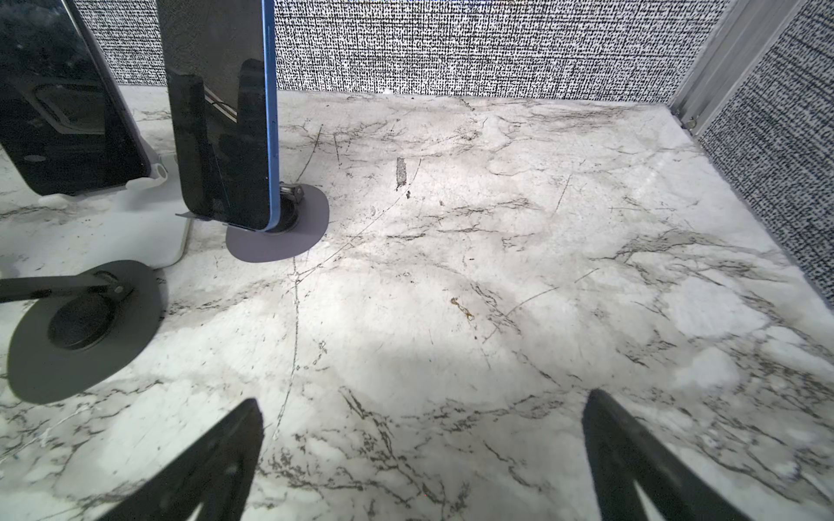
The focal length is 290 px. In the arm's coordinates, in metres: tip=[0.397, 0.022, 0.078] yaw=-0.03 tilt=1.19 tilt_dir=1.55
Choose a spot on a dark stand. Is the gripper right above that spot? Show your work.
Dark stand: pixel (85, 330)
Spot straight below the gripper: (404, 453)
Gap right in the picture ~ -0.192 m
Gap up in the picture ~ 0.059 m
Picture right, in the arm's axes = (cos(yaw), sin(yaw)) = (cos(-0.03), sin(-0.03)) = (1.000, -0.030)
Picture up, in the arm's axes = (-sin(yaw), cos(yaw)) = (0.030, 1.000)
Move = gap right * picture right + gap up * picture up = -0.192 * (1.000, -0.030) + 0.059 * (0.030, 1.000) = (-0.190, 0.065) m
Goal = tip + move = (0.397, 0.022) + (-0.190, 0.065) = (0.207, 0.087) m
Distance to move = sqrt((-0.190)**2 + 0.065**2) = 0.201 m
Lined up (within 0.02 m)? 0.201 >= 0.02, so no
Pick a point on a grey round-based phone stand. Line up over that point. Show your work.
Grey round-based phone stand: pixel (253, 246)
Spot straight below the gripper: (404, 453)
Gap right in the picture ~ -0.115 m
Gap up in the picture ~ 0.127 m
Picture right, in the arm's axes = (cos(yaw), sin(yaw)) = (cos(-0.03), sin(-0.03)) = (1.000, -0.030)
Picture up, in the arm's axes = (-sin(yaw), cos(yaw)) = (0.030, 1.000)
Move = gap right * picture right + gap up * picture up = -0.115 * (1.000, -0.030) + 0.127 * (0.030, 1.000) = (-0.111, 0.130) m
Goal = tip + move = (0.397, 0.022) + (-0.111, 0.130) = (0.286, 0.152) m
Distance to move = sqrt((-0.111)**2 + 0.130**2) = 0.171 m
Lined up to begin with (within 0.02 m)? 0.171 >= 0.02, so no
